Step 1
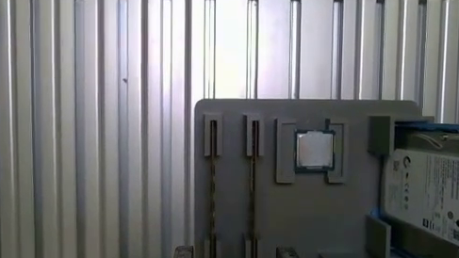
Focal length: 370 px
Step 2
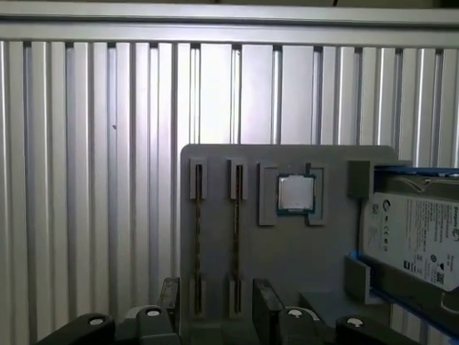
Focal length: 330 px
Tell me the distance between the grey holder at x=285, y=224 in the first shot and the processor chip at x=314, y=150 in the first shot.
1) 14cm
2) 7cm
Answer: 2
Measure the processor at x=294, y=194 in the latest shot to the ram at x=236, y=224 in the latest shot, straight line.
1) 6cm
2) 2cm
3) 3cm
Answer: 1
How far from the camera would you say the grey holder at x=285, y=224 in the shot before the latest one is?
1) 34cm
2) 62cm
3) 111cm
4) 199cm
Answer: 1
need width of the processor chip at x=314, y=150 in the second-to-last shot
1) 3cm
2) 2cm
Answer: 1
